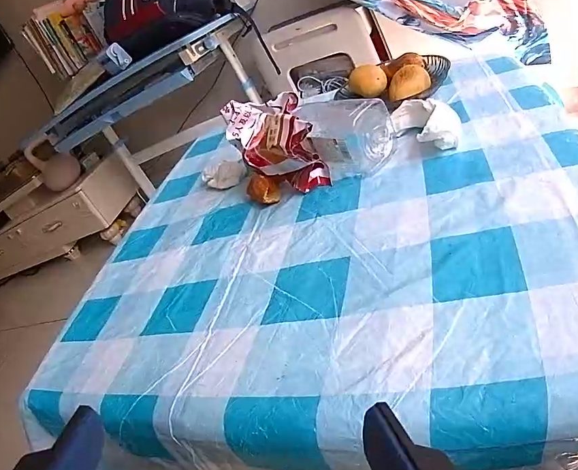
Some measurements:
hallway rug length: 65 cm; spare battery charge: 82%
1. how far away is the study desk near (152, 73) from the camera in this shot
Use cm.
104.8 cm
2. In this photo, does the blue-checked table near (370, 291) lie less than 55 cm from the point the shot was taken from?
yep
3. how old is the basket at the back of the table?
i can't tell its age from a photo.
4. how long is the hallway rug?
the hallway rug is 65 cm long.
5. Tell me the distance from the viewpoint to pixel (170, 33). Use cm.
97.6 cm
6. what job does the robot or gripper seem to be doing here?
it looks like it's clearing rubbish off a table.
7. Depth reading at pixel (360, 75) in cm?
50.2 cm
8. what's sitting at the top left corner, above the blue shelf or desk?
a row of books
